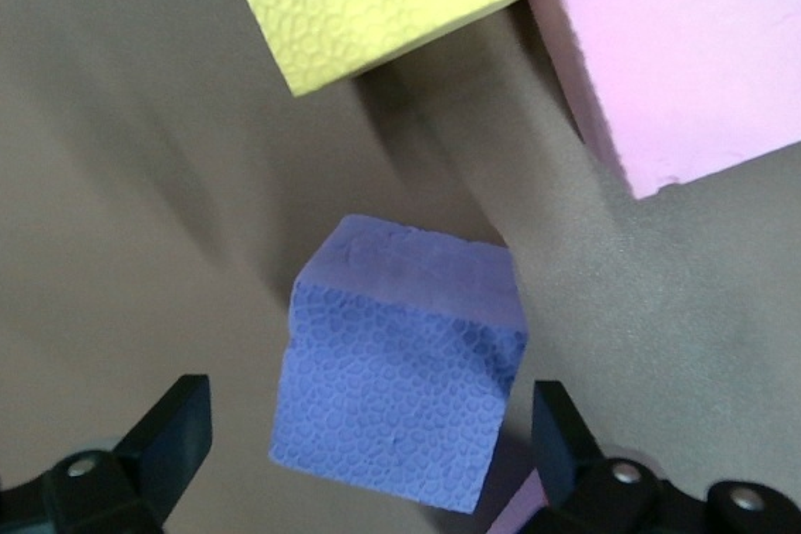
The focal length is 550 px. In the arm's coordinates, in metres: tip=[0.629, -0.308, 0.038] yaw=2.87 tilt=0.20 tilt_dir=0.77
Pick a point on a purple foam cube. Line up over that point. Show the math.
Purple foam cube: pixel (400, 386)
Going straight down, the gripper lands at: (372, 407)
Offset right in the image ≈ 0.011 m
Offset up in the image ≈ 0.021 m
Image right, in the arm's axes = (cos(yaw), sin(yaw)) = (cos(2.87), sin(2.87)) = (-0.963, 0.268)
Image up, in the arm's axes = (-sin(yaw), cos(yaw)) = (-0.268, -0.963)
Move = offset right × image right + offset up × image up = 0.011 × (-0.963, 0.268) + 0.021 × (-0.268, -0.963) = (-0.016, -0.017) m
Target = tip + move = (0.629, -0.308) + (-0.016, -0.017) = (0.613, -0.325) m
Length of the move = √((-0.016)² + (-0.017)²) = 0.023 m
Lined up already (within 0.02 m)? 0.023 ≥ 0.02, so no
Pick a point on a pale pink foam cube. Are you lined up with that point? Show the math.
Pale pink foam cube: pixel (707, 26)
Going straight down, the gripper lands at: (372, 407)
Offset right in the image ≈ 0.076 m
Offset up in the image ≈ 0.107 m
Image right, in the arm's axes = (cos(yaw), sin(yaw)) = (cos(2.87), sin(2.87)) = (-0.963, 0.268)
Image up, in the arm's axes = (-sin(yaw), cos(yaw)) = (-0.268, -0.963)
Move = offset right × image right + offset up × image up = 0.076 × (-0.963, 0.268) + 0.107 × (-0.268, -0.963) = (-0.102, -0.083) m
Target = tip + move = (0.629, -0.308) + (-0.102, -0.083) = (0.527, -0.391) m
Length of the move = √((-0.102)² + (-0.083)²) = 0.132 m
Lined up (within 0.02 m)? 0.132 ≥ 0.02, so no
